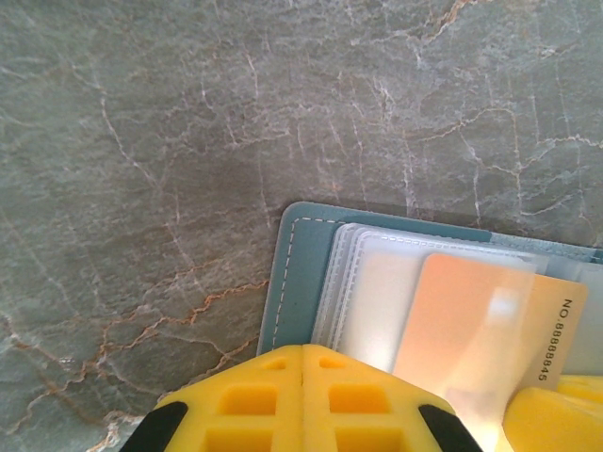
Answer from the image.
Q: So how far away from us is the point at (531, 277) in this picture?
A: Somewhere near 10.1cm.
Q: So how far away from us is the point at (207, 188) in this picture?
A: Somewhere near 8.1cm.
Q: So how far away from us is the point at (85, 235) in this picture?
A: Somewhere near 7.7cm.
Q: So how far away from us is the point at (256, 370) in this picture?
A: Somewhere near 7.6cm.
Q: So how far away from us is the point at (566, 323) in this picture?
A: Somewhere near 10.4cm.
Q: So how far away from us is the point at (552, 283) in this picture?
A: Somewhere near 10.2cm.
